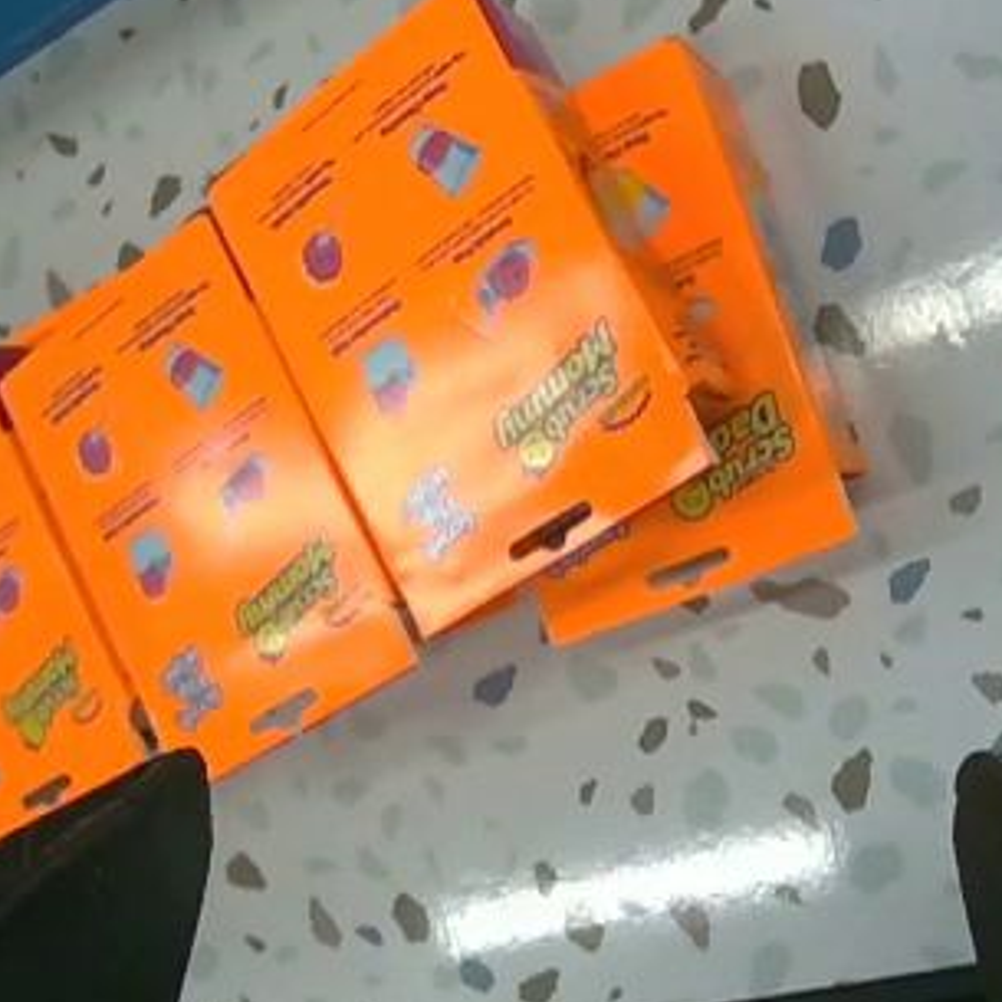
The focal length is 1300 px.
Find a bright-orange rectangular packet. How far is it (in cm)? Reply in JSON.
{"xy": [211, 530], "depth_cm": 39.5}
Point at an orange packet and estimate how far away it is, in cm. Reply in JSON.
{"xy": [487, 372], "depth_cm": 35.3}
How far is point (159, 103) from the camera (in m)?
0.492
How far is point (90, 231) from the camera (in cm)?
51.3
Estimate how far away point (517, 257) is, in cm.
34.6
